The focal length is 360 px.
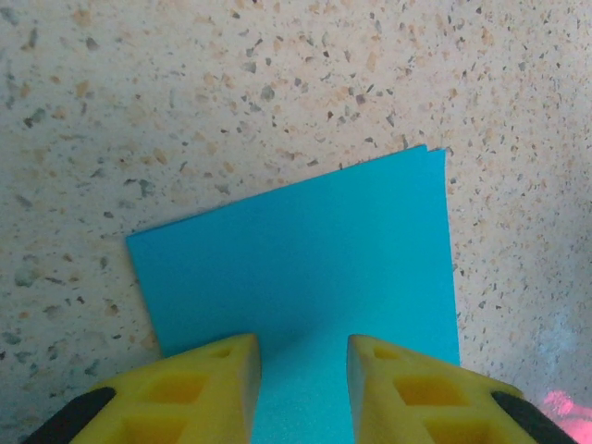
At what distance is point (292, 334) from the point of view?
100 millimetres

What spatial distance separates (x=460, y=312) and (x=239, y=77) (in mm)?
116

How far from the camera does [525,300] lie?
0.530 feet

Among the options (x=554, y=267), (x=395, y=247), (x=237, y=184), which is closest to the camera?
(x=237, y=184)

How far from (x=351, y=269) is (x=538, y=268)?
11.0 centimetres

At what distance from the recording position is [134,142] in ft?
0.244

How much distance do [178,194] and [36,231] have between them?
28mm

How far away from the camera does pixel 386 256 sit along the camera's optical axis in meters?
0.114

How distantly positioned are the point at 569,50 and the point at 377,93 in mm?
114

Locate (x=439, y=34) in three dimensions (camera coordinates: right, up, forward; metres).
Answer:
(0.046, 0.060, 0.115)

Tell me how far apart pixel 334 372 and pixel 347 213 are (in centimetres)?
4.9

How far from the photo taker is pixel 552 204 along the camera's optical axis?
0.163 metres

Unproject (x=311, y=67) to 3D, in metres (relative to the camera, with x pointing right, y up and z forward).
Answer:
(0.004, 0.040, 0.093)

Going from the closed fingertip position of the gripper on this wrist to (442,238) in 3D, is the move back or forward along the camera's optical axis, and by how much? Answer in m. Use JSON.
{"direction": "forward", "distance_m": 0.033}

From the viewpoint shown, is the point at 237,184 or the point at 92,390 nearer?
the point at 92,390

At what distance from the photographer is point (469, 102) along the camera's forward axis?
0.126 m

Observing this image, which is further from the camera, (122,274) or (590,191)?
(590,191)

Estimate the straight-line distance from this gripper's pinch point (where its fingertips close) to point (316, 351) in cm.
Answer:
1.3

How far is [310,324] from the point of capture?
0.103 metres

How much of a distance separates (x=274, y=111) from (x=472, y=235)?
0.092 metres

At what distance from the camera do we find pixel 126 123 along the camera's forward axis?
73 millimetres

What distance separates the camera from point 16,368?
0.225ft

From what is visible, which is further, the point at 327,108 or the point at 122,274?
the point at 327,108

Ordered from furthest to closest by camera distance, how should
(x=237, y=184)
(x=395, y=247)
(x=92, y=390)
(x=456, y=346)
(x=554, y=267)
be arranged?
(x=554, y=267) > (x=456, y=346) > (x=395, y=247) > (x=237, y=184) > (x=92, y=390)

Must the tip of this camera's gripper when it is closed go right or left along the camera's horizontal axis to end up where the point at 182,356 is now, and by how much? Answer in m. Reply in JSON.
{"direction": "left", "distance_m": 0.026}

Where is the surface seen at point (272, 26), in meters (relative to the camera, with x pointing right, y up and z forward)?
(-0.006, 0.047, 0.086)

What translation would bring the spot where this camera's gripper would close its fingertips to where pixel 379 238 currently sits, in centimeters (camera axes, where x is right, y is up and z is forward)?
(2.5, 2.9, 1.9)
